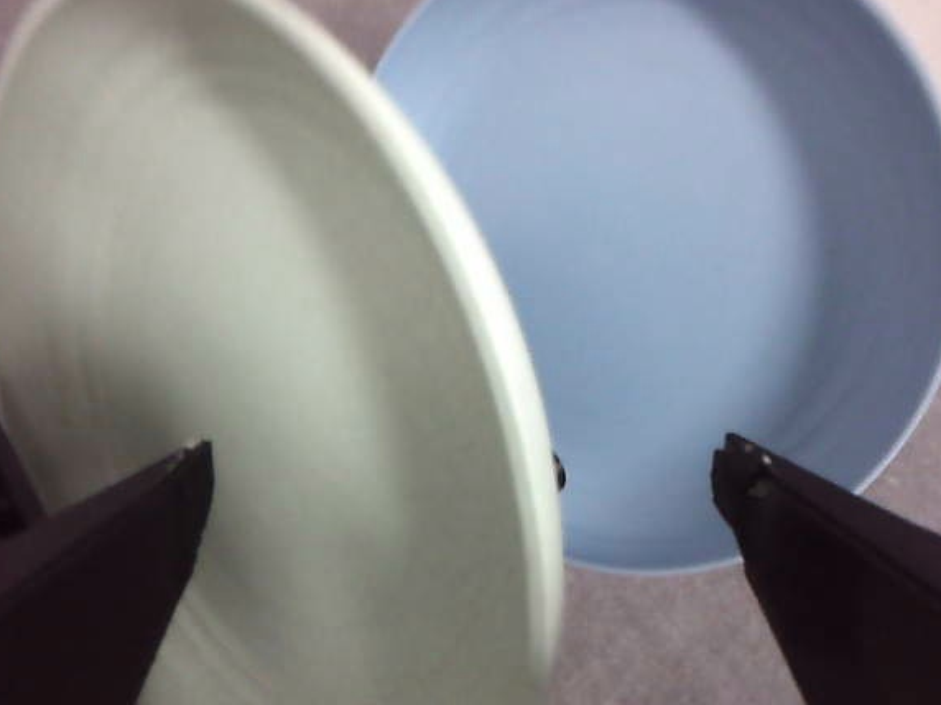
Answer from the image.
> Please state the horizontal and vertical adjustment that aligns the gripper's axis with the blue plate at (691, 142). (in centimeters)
6.8 centimeters right; 4.0 centimeters up
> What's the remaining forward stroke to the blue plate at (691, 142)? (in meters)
0.118 meters
